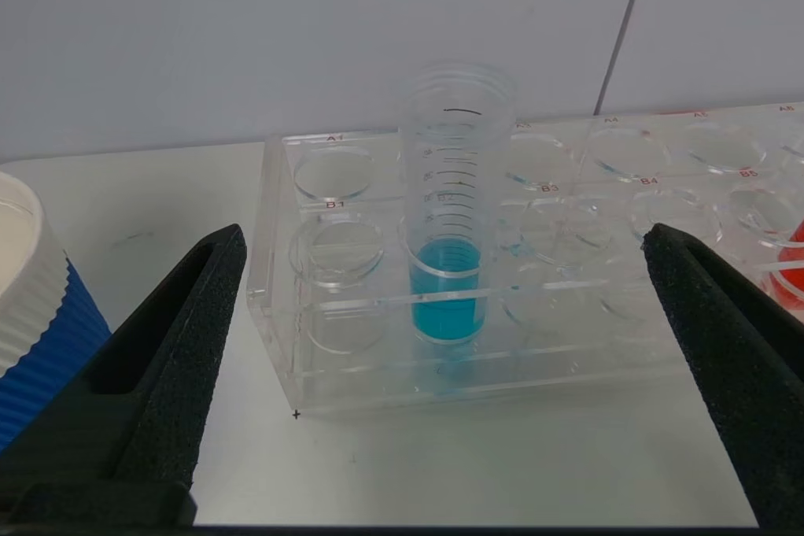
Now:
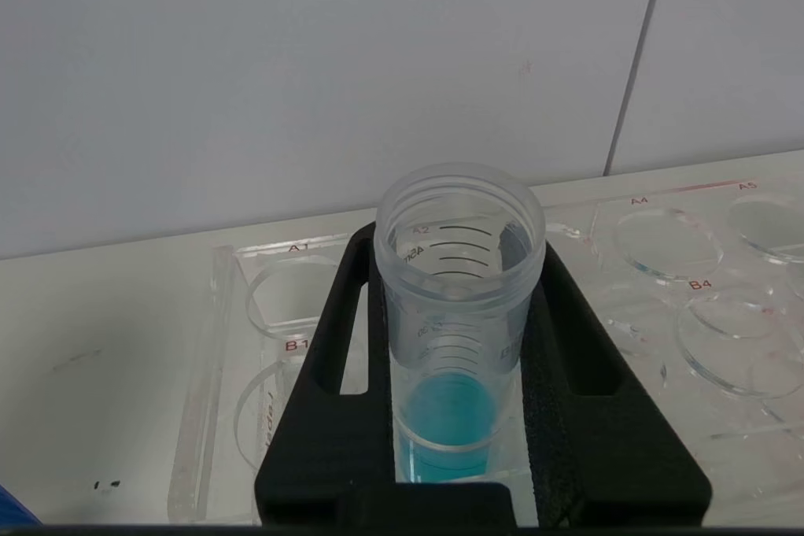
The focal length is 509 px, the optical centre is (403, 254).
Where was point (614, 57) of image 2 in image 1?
out of view
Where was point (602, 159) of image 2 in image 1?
[582, 83]
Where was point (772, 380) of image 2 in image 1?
hidden
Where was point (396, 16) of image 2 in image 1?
out of view
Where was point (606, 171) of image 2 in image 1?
[586, 95]
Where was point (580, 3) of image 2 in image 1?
out of view
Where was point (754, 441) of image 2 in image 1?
hidden
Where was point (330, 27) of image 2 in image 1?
out of view
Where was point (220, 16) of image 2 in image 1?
out of view
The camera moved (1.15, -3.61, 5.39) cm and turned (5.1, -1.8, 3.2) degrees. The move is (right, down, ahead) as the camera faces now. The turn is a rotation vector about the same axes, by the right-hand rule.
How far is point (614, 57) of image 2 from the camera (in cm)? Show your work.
Same point in image 1: out of view, so can't triangulate
Depth ≈ 24.0 cm
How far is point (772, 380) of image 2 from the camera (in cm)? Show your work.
Same point in image 1: hidden, so can't triangulate
Depth ≈ 18.9 cm
